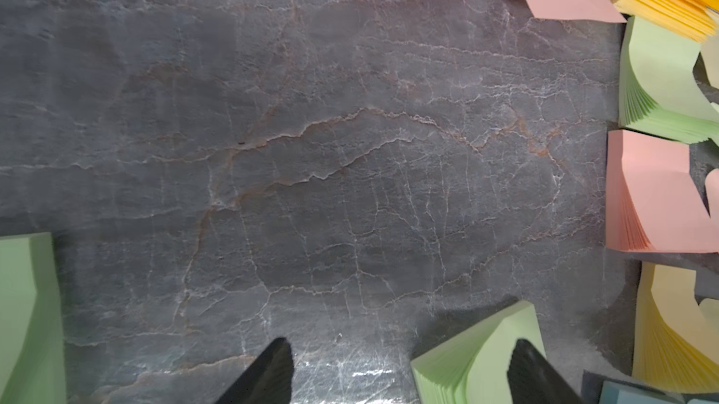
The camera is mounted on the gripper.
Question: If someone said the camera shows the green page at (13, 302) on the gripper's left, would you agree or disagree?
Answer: agree

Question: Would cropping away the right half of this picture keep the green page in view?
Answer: yes

